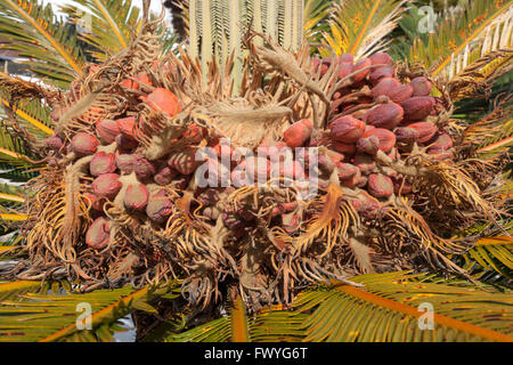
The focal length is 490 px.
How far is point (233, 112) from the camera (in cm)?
43.9
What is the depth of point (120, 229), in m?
0.467
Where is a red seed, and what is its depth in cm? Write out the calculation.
Pixel: (384, 115)
Edge pixels: (365, 119), (402, 113)
Span in the image = sqrt((402 - 365)**2 + (119 - 113)**2) = 37 px
Physical span ~ 3.7 cm
Depth = focal length * physical span / span in the image = 490 * 3.7 / 37 = 49.0 cm
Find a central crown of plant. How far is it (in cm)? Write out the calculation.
Pixel: (273, 135)
Edge pixels: (33, 183), (491, 169)
Span in the image = sqrt((491 - 33)**2 + (183 - 169)**2) = 458 px
Physical span ~ 43.8 cm
Depth = focal length * physical span / span in the image = 490 * 43.8 / 458 = 46.9 cm
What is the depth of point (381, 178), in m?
0.479
